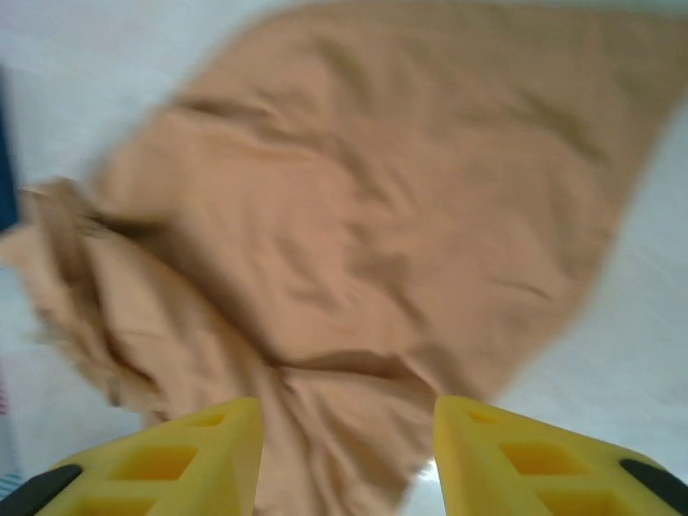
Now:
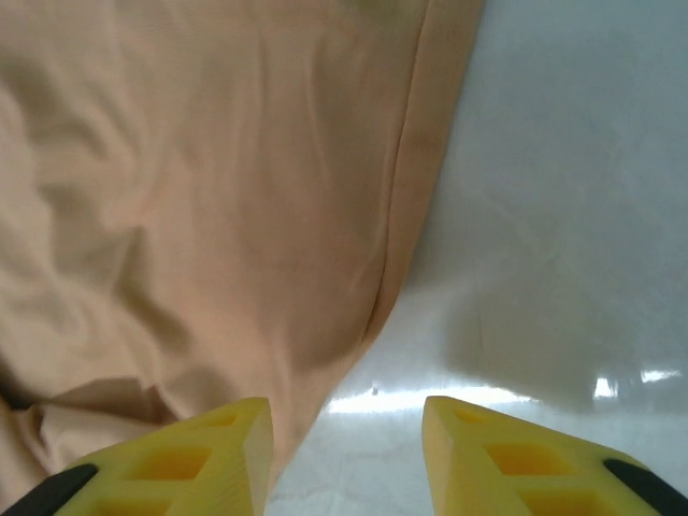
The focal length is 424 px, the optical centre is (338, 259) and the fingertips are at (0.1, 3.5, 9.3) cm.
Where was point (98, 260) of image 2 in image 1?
[378, 270]
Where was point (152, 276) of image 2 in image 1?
[410, 283]
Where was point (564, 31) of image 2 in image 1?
out of view
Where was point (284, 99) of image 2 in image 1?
[523, 192]
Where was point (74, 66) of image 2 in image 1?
[387, 159]
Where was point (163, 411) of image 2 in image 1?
[404, 370]
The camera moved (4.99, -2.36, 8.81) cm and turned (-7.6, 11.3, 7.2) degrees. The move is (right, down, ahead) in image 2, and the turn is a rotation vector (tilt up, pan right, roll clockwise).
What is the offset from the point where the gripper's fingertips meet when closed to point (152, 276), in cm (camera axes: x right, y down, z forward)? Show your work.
Match in image 1: (410, 283)
Lens distortion: small
With the camera's turn undone = (410, 283) rotated by (7.6, -11.3, -7.2) degrees = (325, 223)
Disparity in x = 325 - 152 = 173 px
Pixels from centre = 325 - 338 = -13 px
Depth = (focal length * move right - pixels from centre * move ahead) / disparity = (424 * 4.99 - (-13) * 8.81) / 173 = (2115.76 - (-114.53)) / 173 = 2230.29 / 173 = 12.9 cm
Right of the camera = (x - centre x) * depth / focal length = (152 - 338) * 12.9 / 424 = -5.7 cm
Down from the camera = (y - centre y) * depth / focal length = (276 - 259) * 12.9 / 424 = 0.5 cm
Offset = (right, down, depth) - fingertips = (-5.7, 0.5, 12.9) - (0.1, 3.5, 9.3) = (-5.8, -3.0, 3.6) cm
If I closed now, would that point be between the fingertips? no
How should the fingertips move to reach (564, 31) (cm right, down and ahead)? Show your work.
Match in image 1: out of view, so can't triangulate
Depth ≈ 7.3 cm
Right of the camera = (x - centre x) * depth / focal length = (564 - 338) * 7.3 / 424 = 3.9 cm
Down from the camera = (y - centre y) * depth / focal length = (31 - 259) * 7.3 / 424 = -3.9 cm
Offset = (right, down, depth) - fingertips = (3.9, -3.9, 7.3) - (0.1, 3.5, 9.3) = (3.8, -7.4, -2.0) cm
If I closed now, would that point be between the fingertips? no
